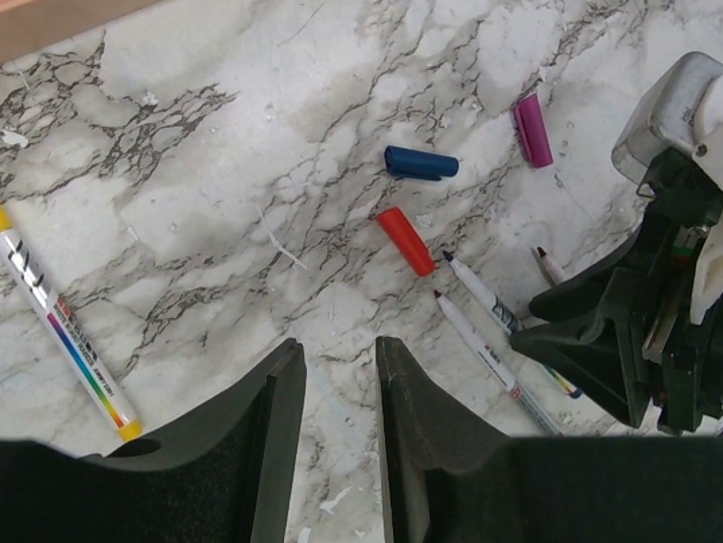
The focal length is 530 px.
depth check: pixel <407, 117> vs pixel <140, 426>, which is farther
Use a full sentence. Of the two, pixel <407, 117> and pixel <140, 426>, the farther is pixel <407, 117>.
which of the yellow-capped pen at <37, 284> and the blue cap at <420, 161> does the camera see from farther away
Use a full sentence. Given the yellow-capped pen at <37, 284> and the blue cap at <420, 161>, the farther one from the lens is the blue cap.
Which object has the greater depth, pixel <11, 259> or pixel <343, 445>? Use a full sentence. Ranking pixel <11, 259> and pixel <343, 445> by depth, the farther comes out as pixel <343, 445>.
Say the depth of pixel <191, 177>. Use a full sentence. The image puts pixel <191, 177> at a depth of 240 millimeters.
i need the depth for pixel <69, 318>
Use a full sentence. The z-distance from the camera to pixel <69, 318> is 215 millimeters.
